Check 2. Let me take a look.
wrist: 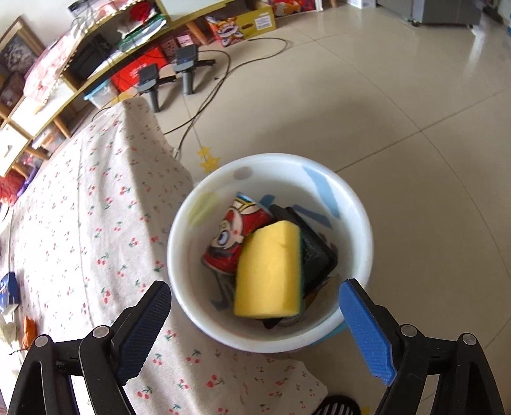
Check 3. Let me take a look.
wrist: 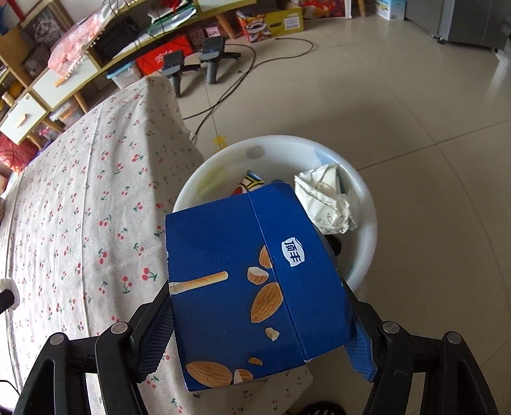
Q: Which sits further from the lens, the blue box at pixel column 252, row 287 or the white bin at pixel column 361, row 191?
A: white bin
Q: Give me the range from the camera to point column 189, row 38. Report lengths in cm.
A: 89.2
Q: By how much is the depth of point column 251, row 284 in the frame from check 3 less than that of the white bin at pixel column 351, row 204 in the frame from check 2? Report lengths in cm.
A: 10.5
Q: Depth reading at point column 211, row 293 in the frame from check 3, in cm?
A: 9.6
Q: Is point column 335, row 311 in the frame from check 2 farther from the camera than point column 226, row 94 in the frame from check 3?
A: no
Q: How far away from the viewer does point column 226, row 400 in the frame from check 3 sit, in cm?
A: 15.7
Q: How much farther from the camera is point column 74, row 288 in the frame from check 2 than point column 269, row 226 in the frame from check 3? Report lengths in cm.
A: 10.9
